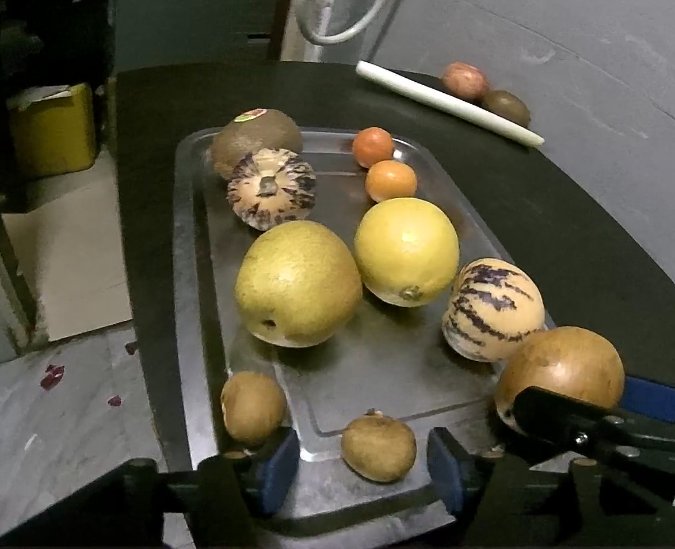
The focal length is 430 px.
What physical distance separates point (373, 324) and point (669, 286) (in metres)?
0.350

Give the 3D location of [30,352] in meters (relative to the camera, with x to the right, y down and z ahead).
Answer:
(-0.839, 0.176, 0.928)

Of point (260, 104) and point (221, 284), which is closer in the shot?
point (221, 284)

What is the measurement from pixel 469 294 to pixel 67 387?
3.447 ft

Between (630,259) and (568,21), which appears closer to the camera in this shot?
(630,259)

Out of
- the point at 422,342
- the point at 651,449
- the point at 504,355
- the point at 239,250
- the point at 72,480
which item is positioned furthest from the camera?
the point at 72,480

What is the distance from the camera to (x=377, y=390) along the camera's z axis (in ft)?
0.644

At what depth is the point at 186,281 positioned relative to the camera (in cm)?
20.0

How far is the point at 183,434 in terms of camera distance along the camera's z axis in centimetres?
15.8

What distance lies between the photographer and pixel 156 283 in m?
0.216

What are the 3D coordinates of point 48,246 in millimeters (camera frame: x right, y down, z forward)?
(-957, -127, 1179)

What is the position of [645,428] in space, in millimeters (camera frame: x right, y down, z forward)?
(95, 44, 100)

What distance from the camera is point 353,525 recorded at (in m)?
0.144

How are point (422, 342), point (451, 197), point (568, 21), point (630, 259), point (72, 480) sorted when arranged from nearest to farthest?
1. point (422, 342)
2. point (451, 197)
3. point (630, 259)
4. point (568, 21)
5. point (72, 480)

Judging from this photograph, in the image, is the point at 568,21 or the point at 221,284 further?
the point at 568,21

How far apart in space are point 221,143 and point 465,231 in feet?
0.581

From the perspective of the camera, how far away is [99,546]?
2.14 inches

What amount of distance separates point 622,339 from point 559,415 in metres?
0.187

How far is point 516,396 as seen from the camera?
6.49 inches

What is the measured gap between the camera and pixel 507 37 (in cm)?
50.3

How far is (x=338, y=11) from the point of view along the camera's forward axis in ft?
2.408

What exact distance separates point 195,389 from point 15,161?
5.176 feet

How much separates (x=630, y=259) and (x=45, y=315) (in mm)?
1304
